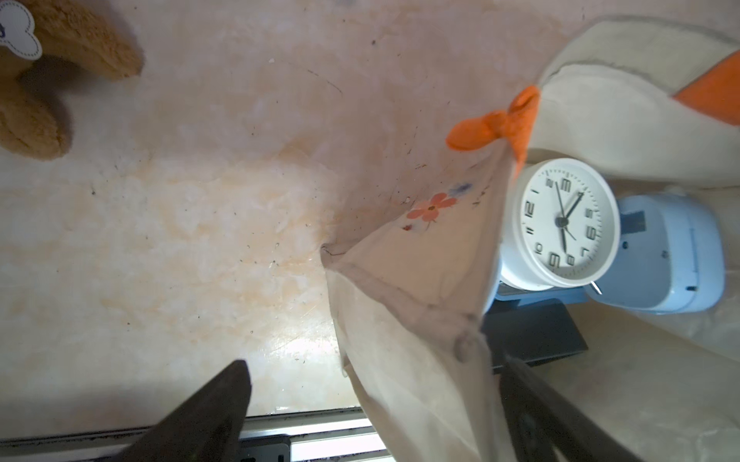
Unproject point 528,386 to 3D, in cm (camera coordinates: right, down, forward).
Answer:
(4.6, 4.5, 7.8)

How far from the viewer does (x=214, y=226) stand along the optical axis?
0.292 metres

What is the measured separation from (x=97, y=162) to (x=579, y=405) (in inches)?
20.27

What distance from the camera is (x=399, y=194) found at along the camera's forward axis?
1.094 ft

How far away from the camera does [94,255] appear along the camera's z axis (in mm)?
270

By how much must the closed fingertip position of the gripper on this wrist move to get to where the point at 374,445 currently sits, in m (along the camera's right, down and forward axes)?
(0.000, 0.205, 0.230)

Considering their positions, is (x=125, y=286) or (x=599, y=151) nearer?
(x=599, y=151)

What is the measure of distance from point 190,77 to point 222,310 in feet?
0.807

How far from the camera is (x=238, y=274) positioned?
29.7cm

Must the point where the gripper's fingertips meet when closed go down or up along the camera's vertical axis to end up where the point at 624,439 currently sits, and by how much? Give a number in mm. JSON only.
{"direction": "down", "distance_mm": 101}

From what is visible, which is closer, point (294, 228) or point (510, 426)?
point (510, 426)

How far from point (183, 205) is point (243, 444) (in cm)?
26.2

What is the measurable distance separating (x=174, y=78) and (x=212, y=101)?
4.3 cm

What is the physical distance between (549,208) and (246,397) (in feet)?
0.814

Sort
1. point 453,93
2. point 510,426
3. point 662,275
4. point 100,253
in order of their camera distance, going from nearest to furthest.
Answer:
point 510,426 → point 662,275 → point 100,253 → point 453,93

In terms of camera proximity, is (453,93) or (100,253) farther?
(453,93)

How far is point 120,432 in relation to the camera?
27.5 cm

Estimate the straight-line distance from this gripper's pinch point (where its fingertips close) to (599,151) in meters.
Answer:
0.238

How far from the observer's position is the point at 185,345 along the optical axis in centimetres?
28.7

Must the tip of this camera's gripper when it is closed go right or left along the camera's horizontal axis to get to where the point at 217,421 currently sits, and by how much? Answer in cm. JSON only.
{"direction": "left", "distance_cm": 4.8}

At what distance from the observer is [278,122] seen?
0.305 meters

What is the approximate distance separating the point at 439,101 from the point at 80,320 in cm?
46.8

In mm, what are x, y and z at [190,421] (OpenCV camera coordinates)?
(-48, 48, 68)

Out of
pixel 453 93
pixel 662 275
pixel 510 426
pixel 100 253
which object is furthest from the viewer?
pixel 453 93

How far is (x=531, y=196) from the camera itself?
221 millimetres

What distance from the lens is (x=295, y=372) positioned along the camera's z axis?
0.310m

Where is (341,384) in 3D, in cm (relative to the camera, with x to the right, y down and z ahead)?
(-4.0, 18.0, 32.0)
